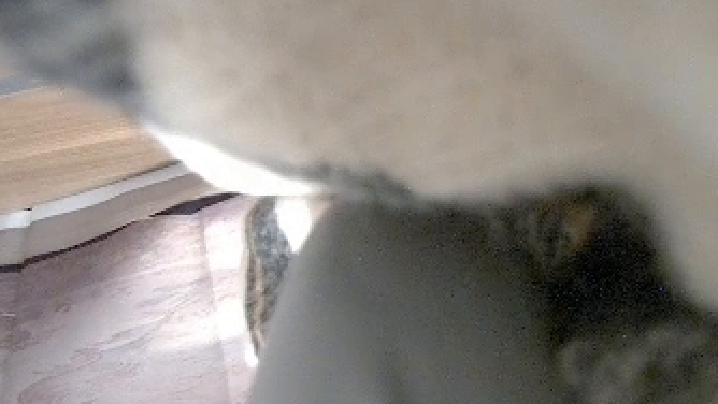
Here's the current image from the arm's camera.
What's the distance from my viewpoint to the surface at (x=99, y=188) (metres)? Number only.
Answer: 0.548
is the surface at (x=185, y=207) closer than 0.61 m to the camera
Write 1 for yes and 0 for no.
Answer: 1
